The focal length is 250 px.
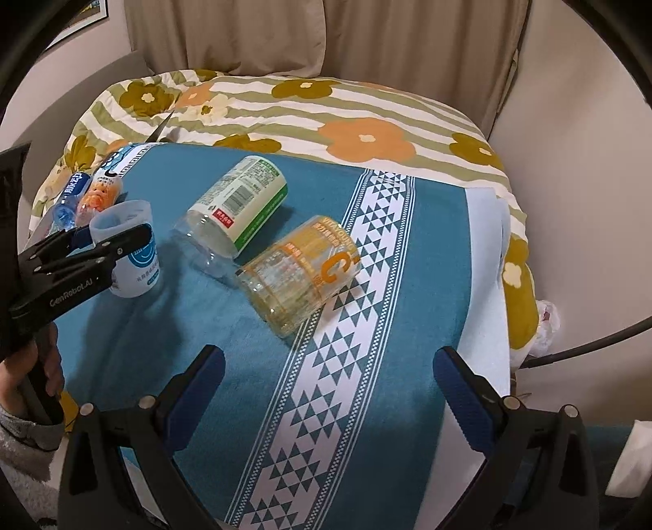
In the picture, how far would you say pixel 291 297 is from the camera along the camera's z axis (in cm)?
15.8

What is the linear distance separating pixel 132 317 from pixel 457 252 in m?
0.34

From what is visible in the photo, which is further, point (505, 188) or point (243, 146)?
point (243, 146)

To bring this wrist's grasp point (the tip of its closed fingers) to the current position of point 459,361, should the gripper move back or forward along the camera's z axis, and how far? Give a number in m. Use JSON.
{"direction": "back", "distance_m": 0.039}

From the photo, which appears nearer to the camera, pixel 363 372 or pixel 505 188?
pixel 363 372

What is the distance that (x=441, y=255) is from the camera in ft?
0.78

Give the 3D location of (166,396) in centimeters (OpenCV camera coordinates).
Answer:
(-5.4, 4.0, 6.5)

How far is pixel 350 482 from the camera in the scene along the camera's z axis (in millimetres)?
140

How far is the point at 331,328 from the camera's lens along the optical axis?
0.20 meters

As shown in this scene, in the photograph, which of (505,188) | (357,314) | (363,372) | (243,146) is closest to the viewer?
(363,372)

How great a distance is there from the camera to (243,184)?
0.637 feet

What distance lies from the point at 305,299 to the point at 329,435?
10.3 centimetres

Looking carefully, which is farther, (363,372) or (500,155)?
(500,155)

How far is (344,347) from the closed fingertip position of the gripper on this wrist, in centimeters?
6.7

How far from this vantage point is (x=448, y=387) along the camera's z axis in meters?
0.09

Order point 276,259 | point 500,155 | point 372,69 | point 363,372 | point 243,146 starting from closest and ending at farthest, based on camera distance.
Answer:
point 276,259 < point 363,372 < point 243,146 < point 500,155 < point 372,69

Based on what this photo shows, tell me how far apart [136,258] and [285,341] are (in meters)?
0.14

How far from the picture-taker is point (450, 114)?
0.81m

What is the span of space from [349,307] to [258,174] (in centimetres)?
14.0

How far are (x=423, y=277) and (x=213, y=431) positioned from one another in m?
0.23

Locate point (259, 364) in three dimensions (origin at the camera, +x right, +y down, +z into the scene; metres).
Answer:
(-0.051, 0.067, 0.183)

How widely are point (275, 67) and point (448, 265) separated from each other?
54.64 inches

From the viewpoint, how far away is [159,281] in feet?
0.70

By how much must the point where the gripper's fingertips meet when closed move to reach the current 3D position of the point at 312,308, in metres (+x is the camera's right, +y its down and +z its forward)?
(-0.010, -0.016, 0.042)

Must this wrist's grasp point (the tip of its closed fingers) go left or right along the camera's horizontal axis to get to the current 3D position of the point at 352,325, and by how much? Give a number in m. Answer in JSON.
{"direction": "right", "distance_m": 0.021}

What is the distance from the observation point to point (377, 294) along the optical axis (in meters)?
0.21

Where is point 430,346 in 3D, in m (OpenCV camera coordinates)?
(0.089, 0.058, 0.192)
